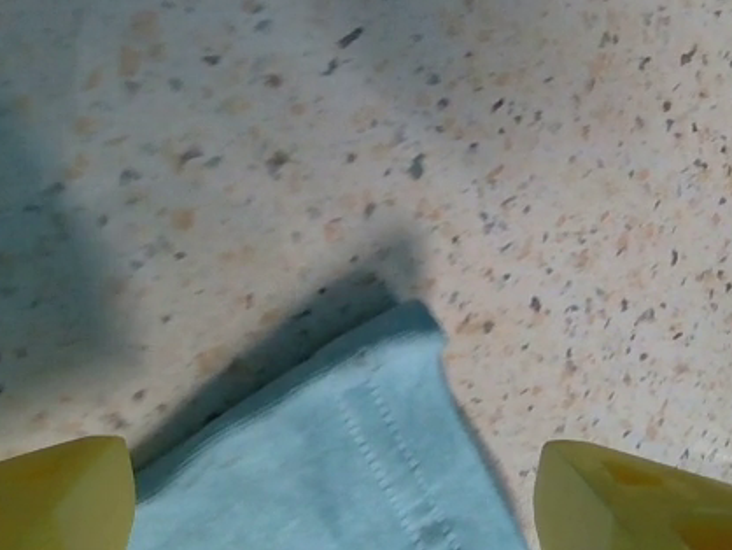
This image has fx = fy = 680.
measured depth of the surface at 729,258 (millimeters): 179
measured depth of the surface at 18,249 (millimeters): 93
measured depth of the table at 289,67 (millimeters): 106
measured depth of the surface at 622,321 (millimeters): 164
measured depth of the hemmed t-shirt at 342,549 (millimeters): 138
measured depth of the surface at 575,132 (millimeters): 140
